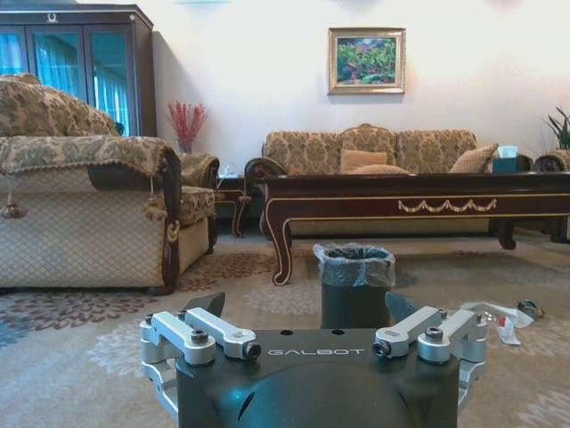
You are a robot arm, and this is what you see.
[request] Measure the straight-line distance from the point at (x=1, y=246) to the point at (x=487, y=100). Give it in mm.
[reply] About 4166 millimetres
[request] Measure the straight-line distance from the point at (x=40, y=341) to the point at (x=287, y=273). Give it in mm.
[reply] About 971 millimetres
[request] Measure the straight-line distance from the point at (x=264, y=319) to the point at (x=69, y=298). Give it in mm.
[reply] About 889 millimetres
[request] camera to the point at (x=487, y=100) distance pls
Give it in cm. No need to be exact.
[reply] About 363 centimetres
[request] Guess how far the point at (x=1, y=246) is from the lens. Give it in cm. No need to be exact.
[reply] About 146 centimetres
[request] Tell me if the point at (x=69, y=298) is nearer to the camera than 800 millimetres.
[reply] No
